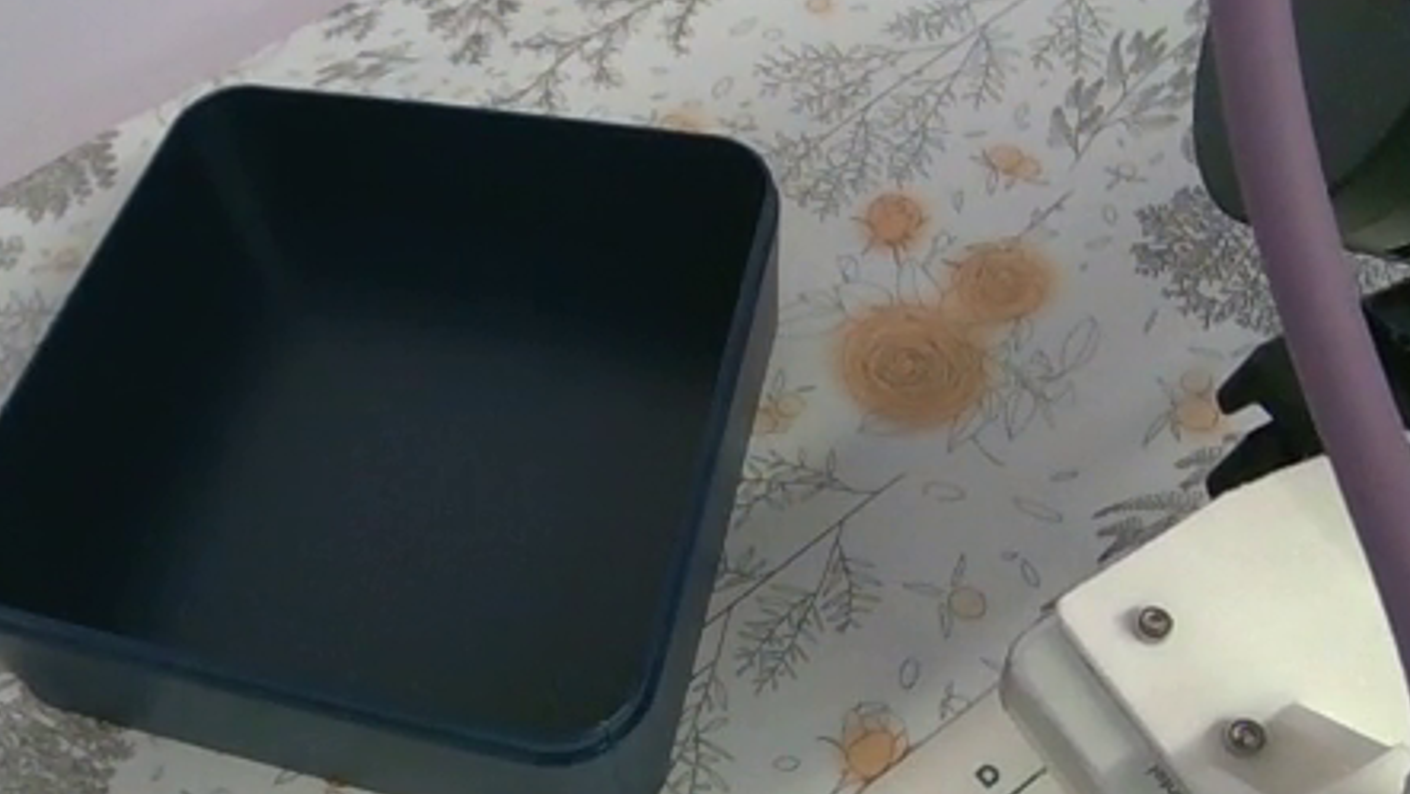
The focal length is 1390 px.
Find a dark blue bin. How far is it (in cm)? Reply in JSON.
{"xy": [323, 543], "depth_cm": 39.4}
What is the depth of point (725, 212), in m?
0.393
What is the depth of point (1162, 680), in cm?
20.4
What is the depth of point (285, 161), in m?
0.436
